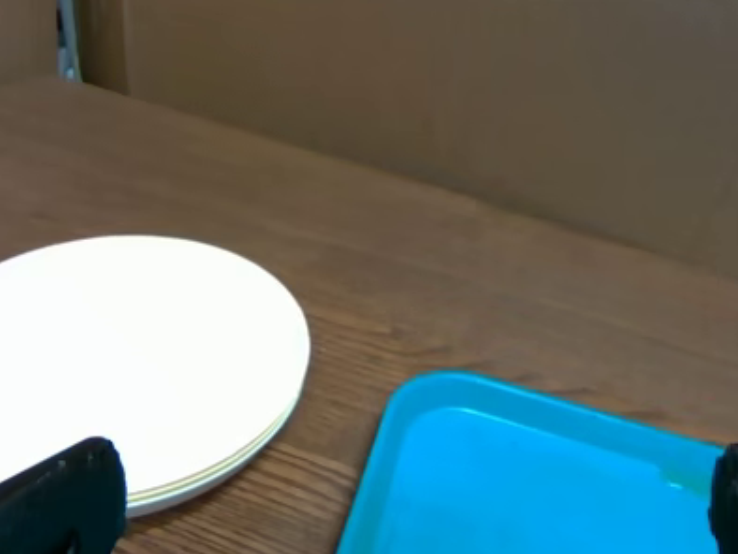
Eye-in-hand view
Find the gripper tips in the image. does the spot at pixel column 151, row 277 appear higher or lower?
higher
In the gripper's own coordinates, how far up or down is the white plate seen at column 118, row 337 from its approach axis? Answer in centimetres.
11.3 down
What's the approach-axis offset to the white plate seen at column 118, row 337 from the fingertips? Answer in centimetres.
20.6
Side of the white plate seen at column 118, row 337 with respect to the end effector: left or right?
left
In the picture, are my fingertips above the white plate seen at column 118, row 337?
no
